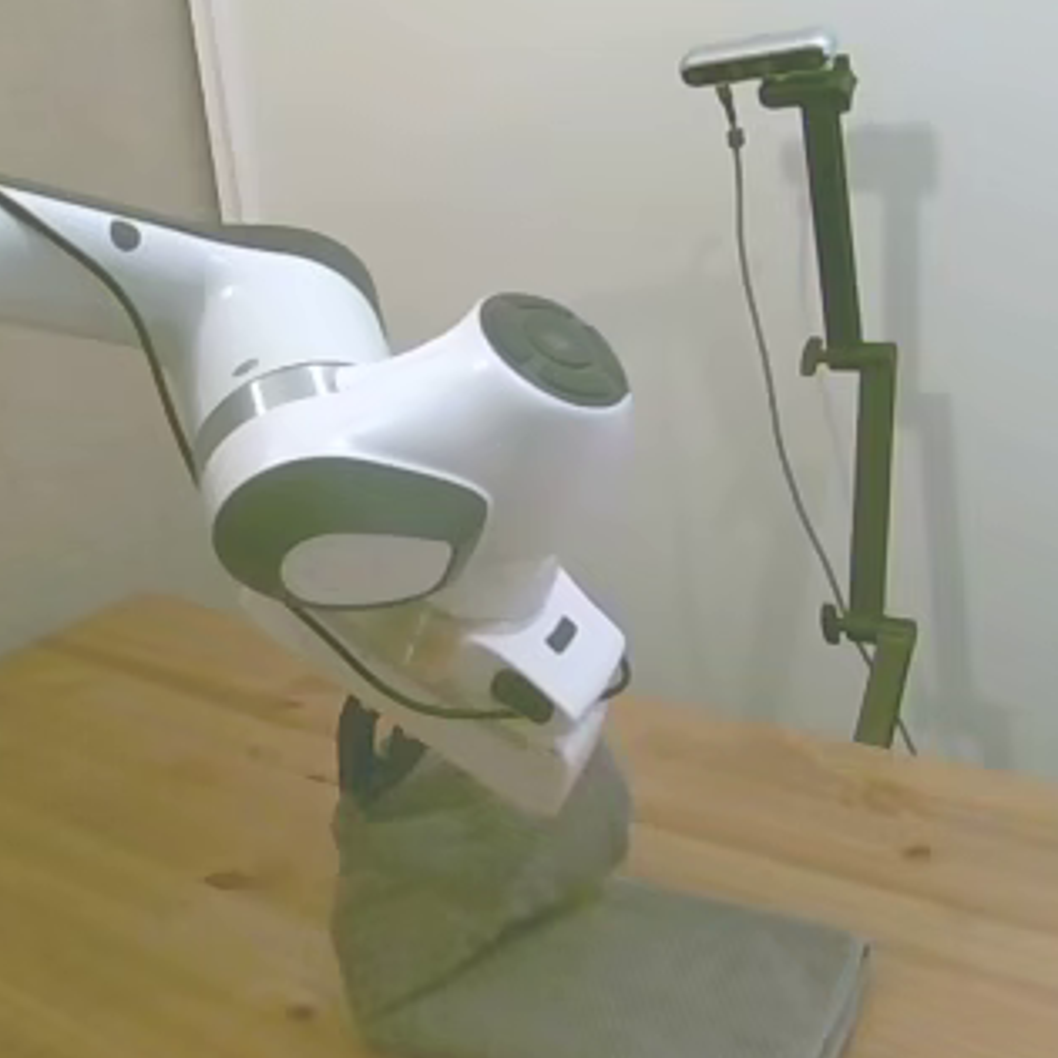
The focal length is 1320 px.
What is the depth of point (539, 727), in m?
0.617
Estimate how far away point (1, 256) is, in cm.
50.8
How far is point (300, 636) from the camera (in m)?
0.692
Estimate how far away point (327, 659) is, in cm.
69.0
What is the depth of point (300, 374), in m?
0.525
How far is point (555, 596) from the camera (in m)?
0.626
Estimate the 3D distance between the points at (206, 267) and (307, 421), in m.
0.100
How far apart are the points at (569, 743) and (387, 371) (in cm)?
21.3
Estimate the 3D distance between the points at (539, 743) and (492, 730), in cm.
2.6
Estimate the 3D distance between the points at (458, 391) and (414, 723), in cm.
23.4
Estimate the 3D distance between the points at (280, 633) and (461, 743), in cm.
11.1
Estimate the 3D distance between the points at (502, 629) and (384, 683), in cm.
10.1
